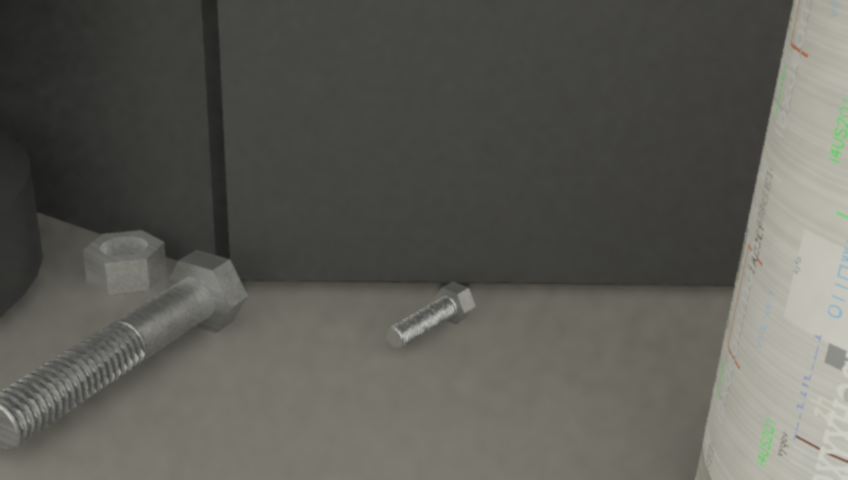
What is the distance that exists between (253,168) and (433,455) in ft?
0.312

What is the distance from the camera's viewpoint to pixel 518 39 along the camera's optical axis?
0.816 feet

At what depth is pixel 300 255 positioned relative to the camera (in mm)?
272

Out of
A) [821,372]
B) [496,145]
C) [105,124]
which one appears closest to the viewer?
[821,372]

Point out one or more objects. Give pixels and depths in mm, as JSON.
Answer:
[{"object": "nut", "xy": [125, 269], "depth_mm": 267}]

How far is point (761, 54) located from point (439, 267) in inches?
4.10

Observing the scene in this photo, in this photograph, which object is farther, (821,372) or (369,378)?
(369,378)

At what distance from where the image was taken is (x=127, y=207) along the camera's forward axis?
0.957 ft

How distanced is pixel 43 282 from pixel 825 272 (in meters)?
0.211

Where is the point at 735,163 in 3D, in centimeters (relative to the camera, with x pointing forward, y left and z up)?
(26.7, -8.6, 2.1)

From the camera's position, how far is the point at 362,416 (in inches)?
8.78

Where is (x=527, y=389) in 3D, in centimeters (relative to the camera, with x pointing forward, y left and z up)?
(23.6, -2.5, -3.7)

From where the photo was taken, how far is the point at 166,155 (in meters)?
0.275

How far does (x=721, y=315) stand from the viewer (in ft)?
0.897

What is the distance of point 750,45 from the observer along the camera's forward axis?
25.3cm

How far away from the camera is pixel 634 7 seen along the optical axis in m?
0.247

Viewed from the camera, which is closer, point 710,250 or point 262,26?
point 262,26

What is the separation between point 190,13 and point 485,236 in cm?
10.0
